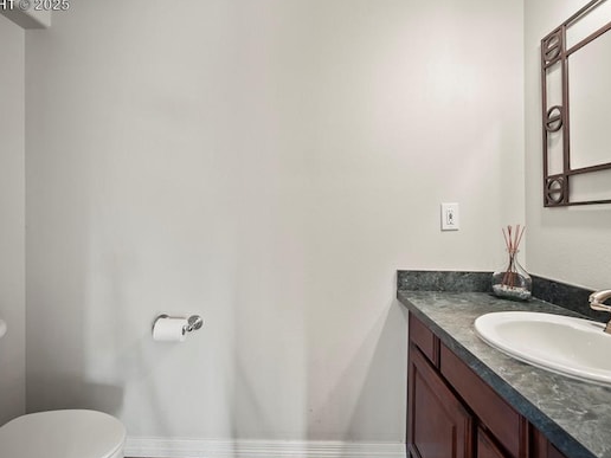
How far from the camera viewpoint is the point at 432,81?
145 cm

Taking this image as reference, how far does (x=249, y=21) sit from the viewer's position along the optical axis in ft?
4.77

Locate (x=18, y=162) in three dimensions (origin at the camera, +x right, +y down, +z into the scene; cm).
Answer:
(-138, -32, 146)

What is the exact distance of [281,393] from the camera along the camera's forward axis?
1510 mm

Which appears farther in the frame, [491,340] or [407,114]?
[407,114]

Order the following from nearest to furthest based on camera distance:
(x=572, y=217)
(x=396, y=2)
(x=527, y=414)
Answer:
(x=527, y=414) < (x=572, y=217) < (x=396, y=2)

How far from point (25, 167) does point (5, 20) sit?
0.67 metres

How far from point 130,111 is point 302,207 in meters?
0.96

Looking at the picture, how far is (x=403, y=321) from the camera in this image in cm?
150

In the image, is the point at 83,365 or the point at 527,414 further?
the point at 83,365

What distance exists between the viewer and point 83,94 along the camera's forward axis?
4.84 feet

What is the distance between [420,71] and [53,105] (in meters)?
1.79

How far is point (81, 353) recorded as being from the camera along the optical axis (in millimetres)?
1522

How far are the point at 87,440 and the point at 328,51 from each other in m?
1.83

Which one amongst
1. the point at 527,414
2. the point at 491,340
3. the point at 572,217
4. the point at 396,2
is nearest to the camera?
the point at 527,414

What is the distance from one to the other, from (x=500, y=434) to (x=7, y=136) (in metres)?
2.19

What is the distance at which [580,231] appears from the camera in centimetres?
116

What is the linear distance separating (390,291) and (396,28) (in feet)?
4.15

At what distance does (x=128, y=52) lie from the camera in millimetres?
1466

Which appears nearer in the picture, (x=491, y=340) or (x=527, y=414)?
(x=527, y=414)

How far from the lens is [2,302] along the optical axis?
1.41 meters

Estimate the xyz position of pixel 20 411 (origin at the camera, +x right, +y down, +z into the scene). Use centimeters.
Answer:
(-140, 89, 152)

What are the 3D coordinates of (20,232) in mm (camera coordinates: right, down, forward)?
(-1380, 15, 1477)
